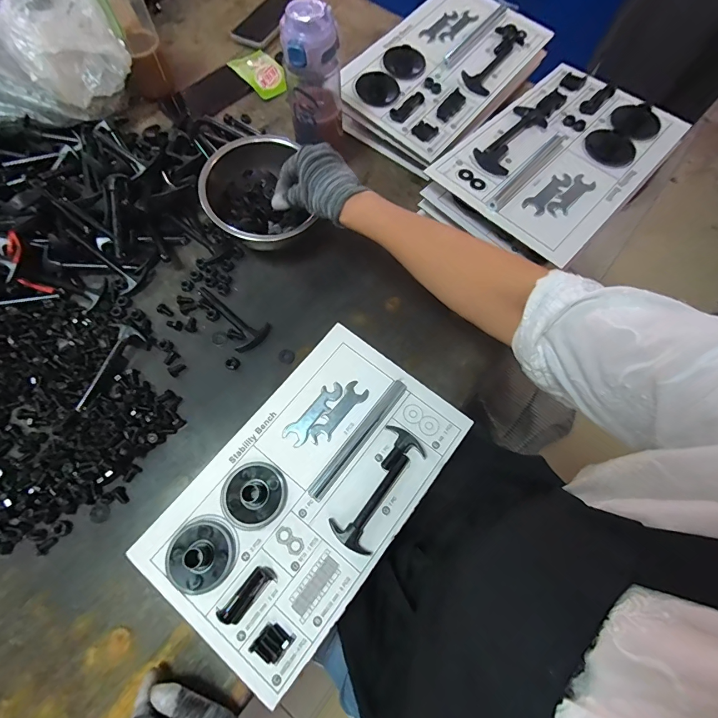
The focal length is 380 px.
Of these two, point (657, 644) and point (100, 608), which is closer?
point (657, 644)

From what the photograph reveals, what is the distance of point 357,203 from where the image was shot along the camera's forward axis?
1.398 feet

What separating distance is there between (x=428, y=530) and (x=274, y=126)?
0.697 metres

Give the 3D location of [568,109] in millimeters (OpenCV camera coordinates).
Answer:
(330, -392, 605)

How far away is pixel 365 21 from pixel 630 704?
1.050 metres

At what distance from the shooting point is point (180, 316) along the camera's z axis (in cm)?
54.2

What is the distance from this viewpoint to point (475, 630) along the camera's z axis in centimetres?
26.1

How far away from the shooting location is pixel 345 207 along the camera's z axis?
0.432 metres

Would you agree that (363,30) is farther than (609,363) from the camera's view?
Yes

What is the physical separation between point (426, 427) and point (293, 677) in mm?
299

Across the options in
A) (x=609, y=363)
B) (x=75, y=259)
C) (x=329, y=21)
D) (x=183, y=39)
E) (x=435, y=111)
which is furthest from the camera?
(x=183, y=39)

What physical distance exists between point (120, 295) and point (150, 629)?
0.423 meters

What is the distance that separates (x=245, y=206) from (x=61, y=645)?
0.579m

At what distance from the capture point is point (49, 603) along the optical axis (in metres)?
0.421

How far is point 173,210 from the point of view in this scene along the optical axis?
0.578 metres

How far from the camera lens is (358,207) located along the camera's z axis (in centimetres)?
42.6

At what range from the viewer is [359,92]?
638mm

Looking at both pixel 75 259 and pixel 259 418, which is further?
pixel 75 259

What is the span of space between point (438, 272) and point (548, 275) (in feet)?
0.351

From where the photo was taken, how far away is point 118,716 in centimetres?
38.1

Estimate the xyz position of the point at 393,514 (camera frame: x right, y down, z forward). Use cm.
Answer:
(4.1, 18.2, 45.0)

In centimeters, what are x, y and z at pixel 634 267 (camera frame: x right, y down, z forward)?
(110.5, -36.9, 154.5)

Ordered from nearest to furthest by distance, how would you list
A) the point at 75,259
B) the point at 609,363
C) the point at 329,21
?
the point at 609,363
the point at 329,21
the point at 75,259
